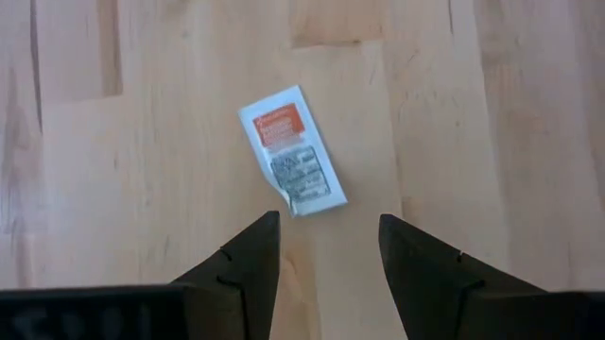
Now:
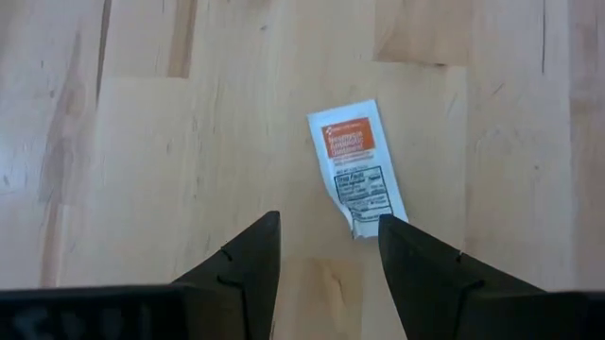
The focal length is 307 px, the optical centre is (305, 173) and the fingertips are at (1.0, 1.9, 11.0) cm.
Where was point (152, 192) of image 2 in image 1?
[107, 206]
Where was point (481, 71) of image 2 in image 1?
[394, 41]
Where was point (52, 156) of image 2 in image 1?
[8, 188]
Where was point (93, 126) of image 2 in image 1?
[42, 153]
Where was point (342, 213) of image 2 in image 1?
[281, 196]
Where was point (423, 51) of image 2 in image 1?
[337, 31]
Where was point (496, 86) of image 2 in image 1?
[411, 53]
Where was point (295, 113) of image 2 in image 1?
[227, 111]
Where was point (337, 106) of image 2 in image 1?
[264, 97]
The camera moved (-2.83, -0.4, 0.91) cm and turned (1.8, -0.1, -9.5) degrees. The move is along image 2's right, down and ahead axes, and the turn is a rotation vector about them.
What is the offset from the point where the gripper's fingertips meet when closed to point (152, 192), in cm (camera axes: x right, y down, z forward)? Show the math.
In image 1: (107, 206)
Lens distortion: small
Corrected for the turn = (107, 206) rotated by (-1.8, 0.1, 9.5) degrees = (104, 183)
Disparity in x = 104 - 152 = -48 px
Pixels from centre = 104 - 305 = -201 px
Depth = (focal length * move right - pixels from centre * move ahead) / disparity = (307 * (-2.83) - (-201) * 0.91) / (-48) = (-868.81 - (-182.91)) / (-48) = -685.9 / (-48) = 14.3 cm
Right of the camera = (x - centre x) * depth / focal length = (152 - 305) * 14.3 / 307 = -7.1 cm
Down from the camera = (y - centre y) * depth / focal length = (192 - 173) * 14.3 / 307 = 0.9 cm
Offset = (right, down, depth) - fingertips = (-7.1, 0.9, 14.3) - (1.0, 1.9, 11.0) = (-8.1, -1.0, 3.3) cm
Between the fingers? no
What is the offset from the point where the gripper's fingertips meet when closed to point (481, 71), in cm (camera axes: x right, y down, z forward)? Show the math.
In image 1: (394, 41)
Lens distortion: small
Corrected for the turn = (394, 41) rotated by (-1.8, 0.1, 9.5) degrees = (413, 68)
Disparity in x = 413 - 481 = -68 px
Pixels from centre = 413 - 305 = 108 px
Depth = (focal length * move right - pixels from centre * move ahead) / disparity = (307 * (-2.83) - 108 * 0.91) / (-68) = (-868.81 - 98.28) / (-68) = -967.09 / (-68) = 14.2 cm
Right of the camera ~ 8.3 cm
Down from the camera ~ -4.8 cm
Offset = (right, down, depth) - fingertips = (8.3, -4.8, 14.2) - (1.0, 1.9, 11.0) = (7.3, -6.7, 3.2) cm
Between the fingers? no
